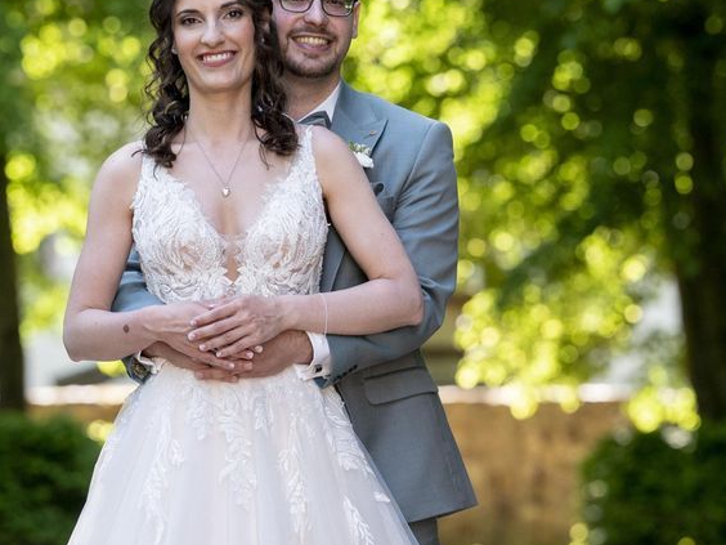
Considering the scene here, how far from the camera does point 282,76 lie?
499cm

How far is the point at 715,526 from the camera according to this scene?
1966 centimetres

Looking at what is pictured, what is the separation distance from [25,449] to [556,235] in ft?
17.6

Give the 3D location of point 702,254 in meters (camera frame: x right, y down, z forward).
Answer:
(3.15, -0.17, 19.33)

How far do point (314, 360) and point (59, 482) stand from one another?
14790 mm

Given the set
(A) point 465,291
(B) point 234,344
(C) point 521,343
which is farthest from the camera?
(A) point 465,291

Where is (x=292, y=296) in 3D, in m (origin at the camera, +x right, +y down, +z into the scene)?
(-0.16, 0.06, 4.69)

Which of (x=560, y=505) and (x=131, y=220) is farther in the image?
(x=560, y=505)

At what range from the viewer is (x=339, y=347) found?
4746 mm

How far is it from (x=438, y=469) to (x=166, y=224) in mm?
920

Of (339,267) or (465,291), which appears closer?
(339,267)

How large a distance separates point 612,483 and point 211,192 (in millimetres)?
15454

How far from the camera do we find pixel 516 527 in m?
22.4

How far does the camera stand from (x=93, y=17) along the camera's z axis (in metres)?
19.4

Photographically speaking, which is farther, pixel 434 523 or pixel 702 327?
pixel 702 327

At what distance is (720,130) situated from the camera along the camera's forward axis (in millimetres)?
18535

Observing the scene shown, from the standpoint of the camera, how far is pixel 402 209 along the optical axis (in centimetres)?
505

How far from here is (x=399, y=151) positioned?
16.8ft

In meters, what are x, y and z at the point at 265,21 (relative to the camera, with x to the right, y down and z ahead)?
(-0.23, -0.59, 4.81)

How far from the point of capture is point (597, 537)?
20165 millimetres

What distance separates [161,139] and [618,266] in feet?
54.7

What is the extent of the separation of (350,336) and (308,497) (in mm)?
383

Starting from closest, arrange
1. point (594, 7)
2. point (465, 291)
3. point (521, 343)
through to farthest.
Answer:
point (594, 7) → point (521, 343) → point (465, 291)
